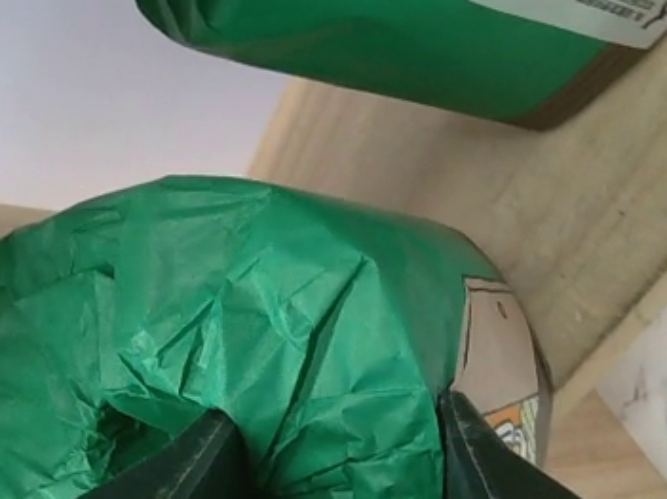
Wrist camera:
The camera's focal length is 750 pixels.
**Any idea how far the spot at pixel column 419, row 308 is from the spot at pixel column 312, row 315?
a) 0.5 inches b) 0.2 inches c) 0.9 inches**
c

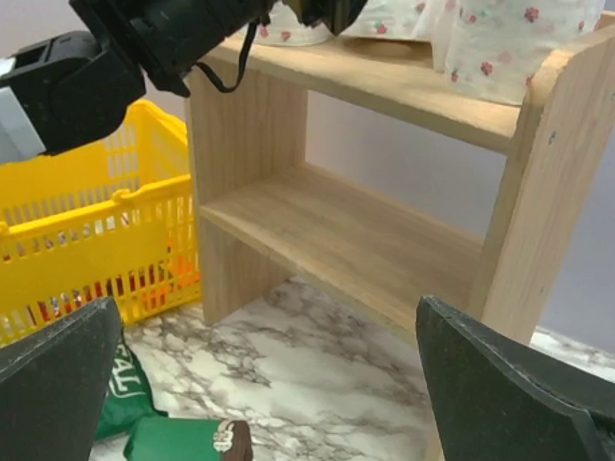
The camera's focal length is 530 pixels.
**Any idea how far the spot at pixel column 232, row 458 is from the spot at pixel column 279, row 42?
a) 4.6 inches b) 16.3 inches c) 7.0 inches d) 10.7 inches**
b

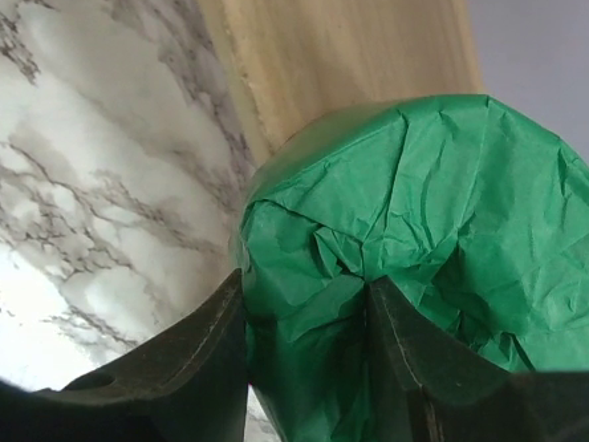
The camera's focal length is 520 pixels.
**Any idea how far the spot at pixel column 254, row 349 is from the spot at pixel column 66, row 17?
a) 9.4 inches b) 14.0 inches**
b

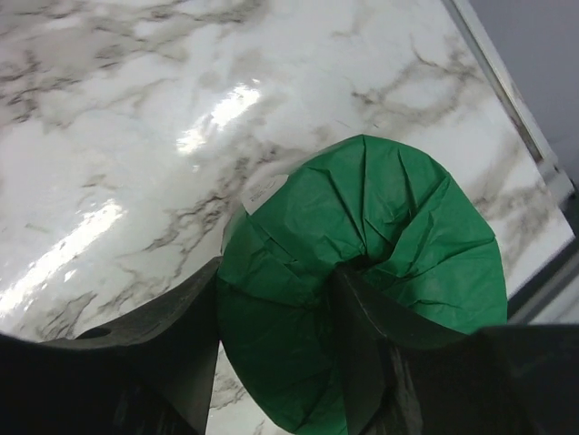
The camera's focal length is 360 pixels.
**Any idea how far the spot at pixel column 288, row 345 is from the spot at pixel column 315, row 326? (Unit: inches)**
0.5 inches

